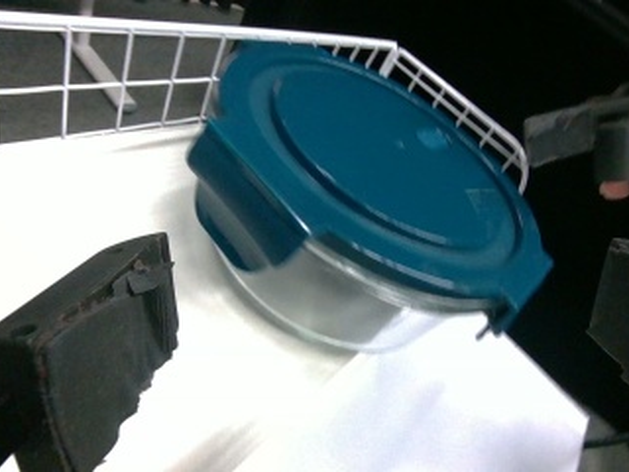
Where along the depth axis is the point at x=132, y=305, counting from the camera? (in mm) 71 mm.
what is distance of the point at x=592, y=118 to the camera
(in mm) 212 mm.
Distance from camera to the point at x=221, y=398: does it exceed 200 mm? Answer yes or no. Yes.
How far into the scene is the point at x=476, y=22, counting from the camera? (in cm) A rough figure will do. 106 cm.
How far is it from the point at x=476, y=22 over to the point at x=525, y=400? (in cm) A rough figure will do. 95 cm.
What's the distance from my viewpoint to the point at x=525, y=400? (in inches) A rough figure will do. 19 in.
